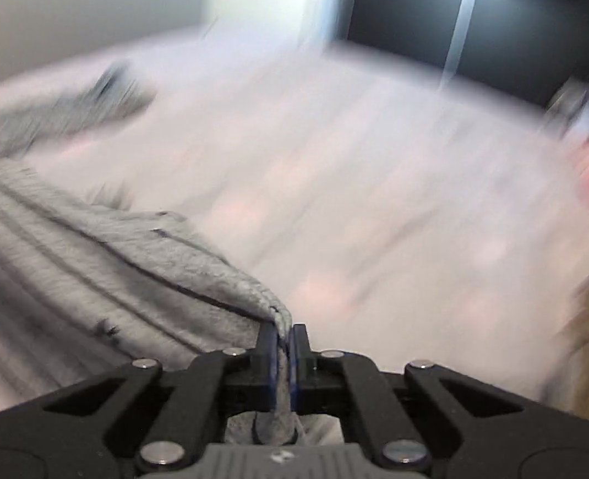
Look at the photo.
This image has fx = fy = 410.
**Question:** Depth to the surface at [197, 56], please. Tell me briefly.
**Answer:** It's roughly 127.8cm from the lens.

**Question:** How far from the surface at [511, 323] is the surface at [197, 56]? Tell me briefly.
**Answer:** I get 123.7cm.

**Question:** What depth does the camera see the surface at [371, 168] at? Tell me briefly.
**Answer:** About 76.4cm.

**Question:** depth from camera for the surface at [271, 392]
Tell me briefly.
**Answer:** The surface at [271, 392] sits about 8.9cm away.

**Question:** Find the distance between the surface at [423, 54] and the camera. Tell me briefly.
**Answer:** Its depth is about 225.2cm.

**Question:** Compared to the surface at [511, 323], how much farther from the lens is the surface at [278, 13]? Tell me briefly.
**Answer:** by 196.7cm

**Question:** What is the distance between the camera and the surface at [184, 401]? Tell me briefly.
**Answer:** Depth: 7.1cm.

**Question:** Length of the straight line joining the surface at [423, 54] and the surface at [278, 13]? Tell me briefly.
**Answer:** ~97.5cm

